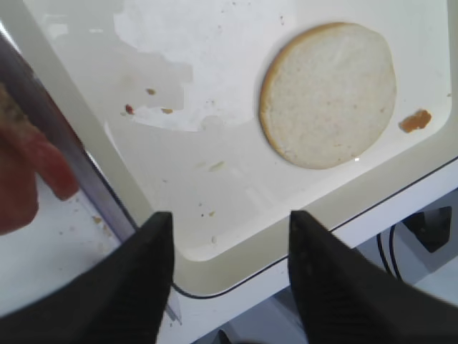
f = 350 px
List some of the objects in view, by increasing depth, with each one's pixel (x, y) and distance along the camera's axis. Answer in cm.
white plastic tray: [163, 97]; 19.3 cm
round white flatbread: [329, 94]; 21.9 cm
brown food crumb: [219, 165]; 22.2 cm
brown food crumb: [418, 120]; 26.2 cm

